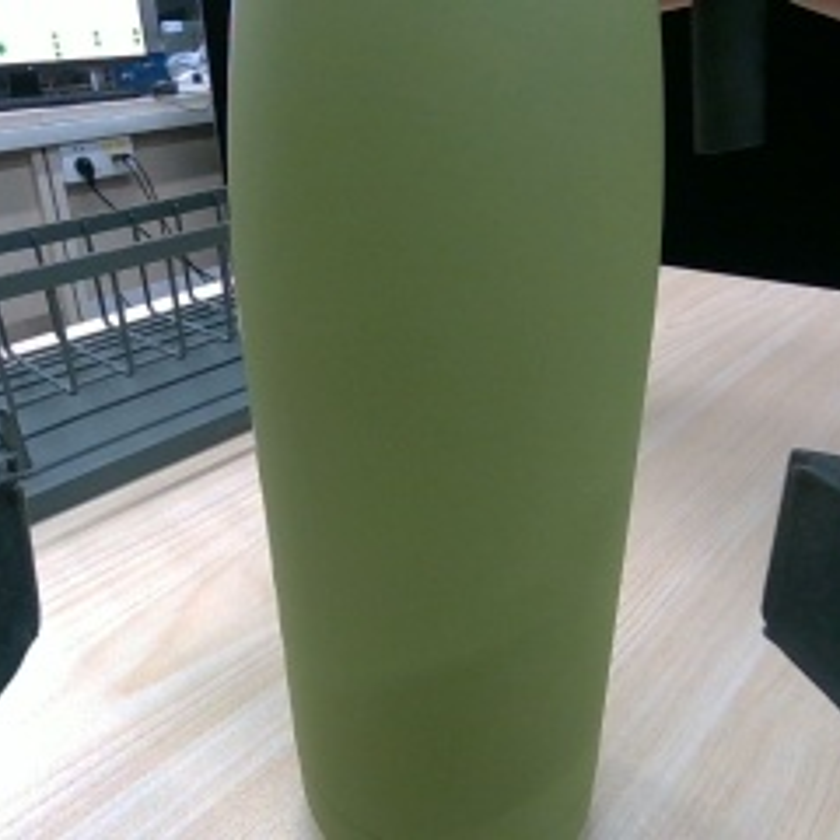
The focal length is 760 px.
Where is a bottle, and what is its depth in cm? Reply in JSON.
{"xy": [446, 404], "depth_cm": 10.4}
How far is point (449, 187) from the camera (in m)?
0.093
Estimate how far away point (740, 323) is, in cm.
47.4
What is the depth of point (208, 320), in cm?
46.3
